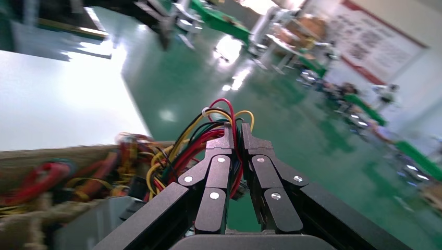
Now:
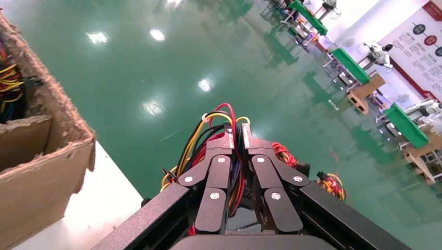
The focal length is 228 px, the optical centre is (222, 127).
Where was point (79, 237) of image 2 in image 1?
out of view
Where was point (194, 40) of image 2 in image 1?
[255, 128]
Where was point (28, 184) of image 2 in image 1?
out of view
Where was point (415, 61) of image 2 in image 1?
out of view
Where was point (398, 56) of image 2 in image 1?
out of view
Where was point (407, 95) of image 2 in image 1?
out of view
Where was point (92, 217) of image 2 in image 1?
out of view
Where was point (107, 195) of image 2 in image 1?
out of view
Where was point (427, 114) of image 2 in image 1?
out of view
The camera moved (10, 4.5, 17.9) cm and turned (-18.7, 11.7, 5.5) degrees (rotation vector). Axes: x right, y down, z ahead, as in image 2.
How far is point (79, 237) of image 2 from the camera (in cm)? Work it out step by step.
In image 1: out of view, so can't triangulate
Depth ≈ 42.0 cm
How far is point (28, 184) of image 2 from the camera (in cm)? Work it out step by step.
In image 1: out of view, so can't triangulate
Depth ≈ 23.7 cm
